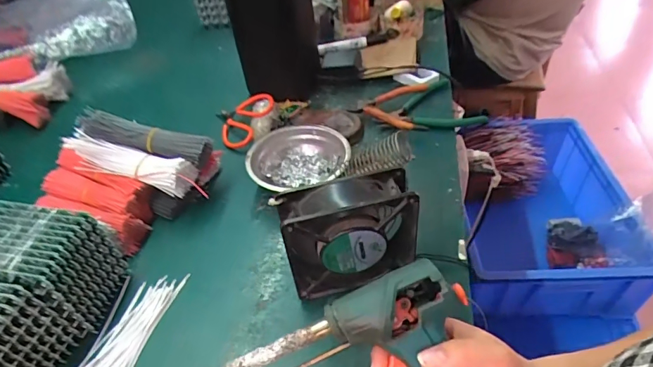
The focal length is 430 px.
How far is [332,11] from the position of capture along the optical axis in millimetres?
862

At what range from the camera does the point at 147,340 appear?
0.411m

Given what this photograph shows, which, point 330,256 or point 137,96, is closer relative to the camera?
point 330,256

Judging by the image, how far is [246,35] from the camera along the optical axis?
2.200 feet

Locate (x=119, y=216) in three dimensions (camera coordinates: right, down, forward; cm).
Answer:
(-23.7, 3.7, 48.8)

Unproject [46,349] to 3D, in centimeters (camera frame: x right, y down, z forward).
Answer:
(-25.1, 14.8, 38.2)

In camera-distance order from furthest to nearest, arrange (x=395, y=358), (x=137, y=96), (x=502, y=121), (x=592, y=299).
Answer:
(x=502, y=121)
(x=137, y=96)
(x=592, y=299)
(x=395, y=358)

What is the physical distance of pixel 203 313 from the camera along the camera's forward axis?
426 mm

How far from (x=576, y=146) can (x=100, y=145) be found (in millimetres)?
1053

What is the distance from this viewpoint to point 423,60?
0.842 m

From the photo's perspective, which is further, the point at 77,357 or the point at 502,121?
the point at 502,121

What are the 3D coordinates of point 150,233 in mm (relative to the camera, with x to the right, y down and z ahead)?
(-212, 61, 514)

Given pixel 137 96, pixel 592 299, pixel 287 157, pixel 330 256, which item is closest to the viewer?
pixel 330 256

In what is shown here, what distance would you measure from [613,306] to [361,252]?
746mm

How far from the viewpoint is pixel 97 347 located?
1.334 ft

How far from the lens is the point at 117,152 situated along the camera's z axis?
0.515 m

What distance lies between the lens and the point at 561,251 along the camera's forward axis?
0.935 meters

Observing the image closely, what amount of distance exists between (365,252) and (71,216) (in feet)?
0.914

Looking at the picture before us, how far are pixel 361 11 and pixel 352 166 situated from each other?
512 mm

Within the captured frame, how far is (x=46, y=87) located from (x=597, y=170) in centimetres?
111.5

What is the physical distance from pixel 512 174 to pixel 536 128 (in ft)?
0.440

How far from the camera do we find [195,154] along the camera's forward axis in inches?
20.22

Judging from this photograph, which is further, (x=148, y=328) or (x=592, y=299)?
(x=592, y=299)
